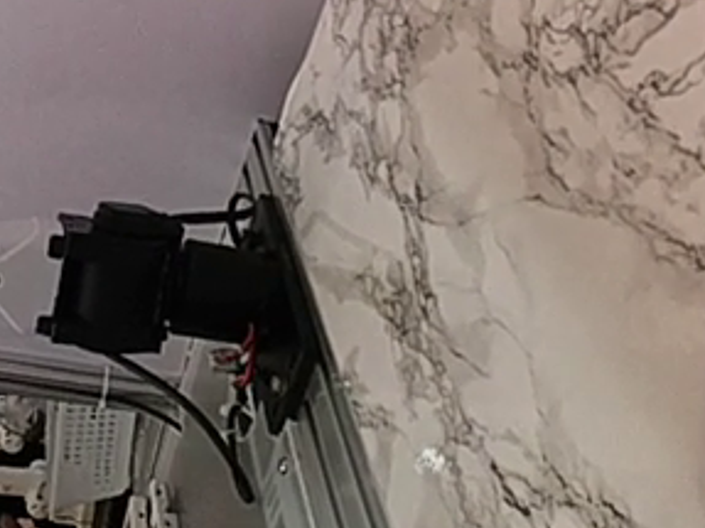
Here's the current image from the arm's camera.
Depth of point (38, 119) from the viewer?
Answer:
66.8 centimeters
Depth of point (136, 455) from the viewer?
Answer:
103.3 centimeters
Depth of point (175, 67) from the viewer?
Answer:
66.9 centimeters
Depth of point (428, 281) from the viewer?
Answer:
35.2 centimeters
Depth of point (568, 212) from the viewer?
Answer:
26.8 centimeters
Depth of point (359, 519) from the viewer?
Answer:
37.1 centimeters
